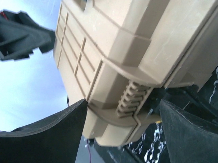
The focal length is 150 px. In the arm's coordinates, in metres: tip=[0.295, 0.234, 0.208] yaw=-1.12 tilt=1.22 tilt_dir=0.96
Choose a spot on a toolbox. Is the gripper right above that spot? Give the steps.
Toolbox: at (123, 44)
Spot straight below the gripper: (122, 101)
Gap right in the picture ≈ 0.026 m
Gap up in the picture ≈ 0.047 m
Picture right, in the arm's axes = (cos(yaw), sin(yaw)) = (cos(-1.12), sin(-1.12)) = (0.436, -0.900)
Picture up, in the arm's axes = (-sin(yaw), cos(yaw)) = (0.900, 0.436)
Move = gap right × picture right + gap up × picture up = 0.026 × (0.436, -0.900) + 0.047 × (0.900, 0.436) = (0.054, -0.003) m
Goal = tip + move = (0.295, 0.234) + (0.054, -0.003) = (0.349, 0.231) m
Distance to move = √(0.054² + (-0.003)²) = 0.054 m
Lined up (within 0.02 m)? 0.054 ≥ 0.02, so no
